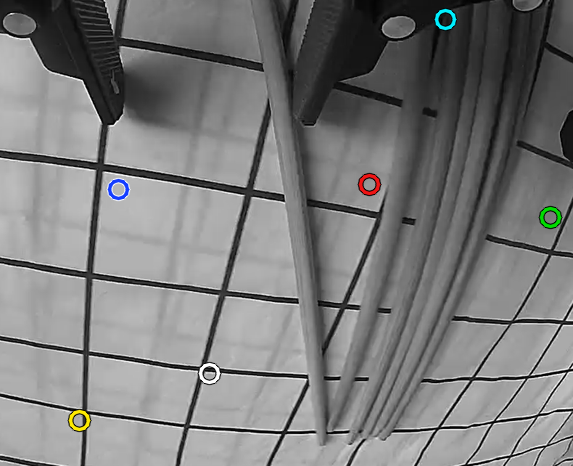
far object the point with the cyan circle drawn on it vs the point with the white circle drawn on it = the point with the white circle drawn on it
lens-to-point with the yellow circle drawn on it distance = 0.175m
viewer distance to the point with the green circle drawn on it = 0.170m
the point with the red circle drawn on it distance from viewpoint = 0.146m
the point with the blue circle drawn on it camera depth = 0.130m
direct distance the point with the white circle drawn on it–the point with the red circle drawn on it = 0.097m
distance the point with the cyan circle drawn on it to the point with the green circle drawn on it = 0.100m
